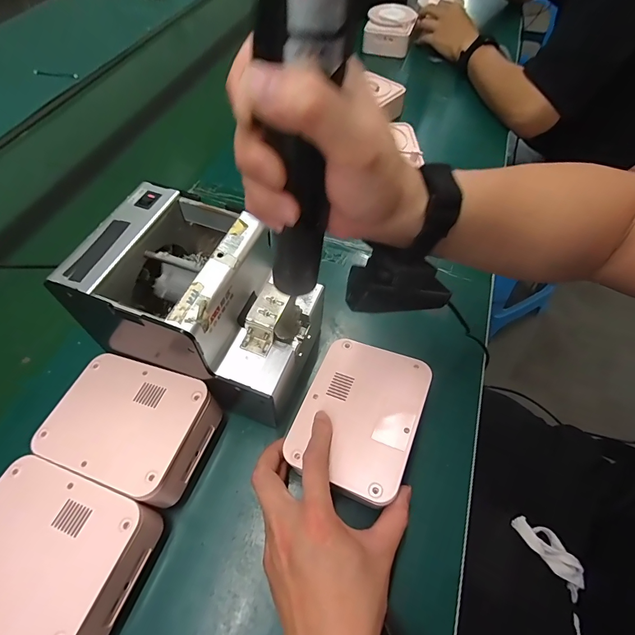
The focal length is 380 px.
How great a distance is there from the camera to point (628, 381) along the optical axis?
1.127 m

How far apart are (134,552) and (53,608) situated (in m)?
0.052

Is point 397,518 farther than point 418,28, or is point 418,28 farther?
point 418,28

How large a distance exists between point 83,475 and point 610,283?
454 mm

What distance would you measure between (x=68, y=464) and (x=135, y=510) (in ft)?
0.234

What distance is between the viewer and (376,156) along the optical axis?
175 mm

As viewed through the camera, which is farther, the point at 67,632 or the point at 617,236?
the point at 617,236

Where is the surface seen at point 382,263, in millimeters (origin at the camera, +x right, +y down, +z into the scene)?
(44, -36, 253)

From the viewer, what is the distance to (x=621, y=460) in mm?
424

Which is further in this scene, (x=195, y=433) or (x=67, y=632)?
(x=195, y=433)

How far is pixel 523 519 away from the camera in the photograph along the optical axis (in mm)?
372

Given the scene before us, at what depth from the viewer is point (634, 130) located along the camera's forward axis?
718mm

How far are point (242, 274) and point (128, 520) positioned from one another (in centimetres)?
21.0

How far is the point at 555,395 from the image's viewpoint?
1.205 m

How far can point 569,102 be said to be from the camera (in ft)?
2.159

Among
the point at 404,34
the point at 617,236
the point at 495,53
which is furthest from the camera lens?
the point at 404,34

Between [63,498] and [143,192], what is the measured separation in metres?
0.252

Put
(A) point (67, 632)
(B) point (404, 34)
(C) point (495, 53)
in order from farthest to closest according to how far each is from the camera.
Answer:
(B) point (404, 34) > (C) point (495, 53) > (A) point (67, 632)

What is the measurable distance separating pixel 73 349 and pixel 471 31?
89.1cm

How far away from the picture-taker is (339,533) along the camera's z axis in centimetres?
25.3

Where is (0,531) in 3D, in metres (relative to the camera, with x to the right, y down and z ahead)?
(-0.231, 0.156, 0.273)

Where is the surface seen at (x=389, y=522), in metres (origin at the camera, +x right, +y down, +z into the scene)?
(0.054, 0.153, 0.280)

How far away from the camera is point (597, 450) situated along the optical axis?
17.55 inches
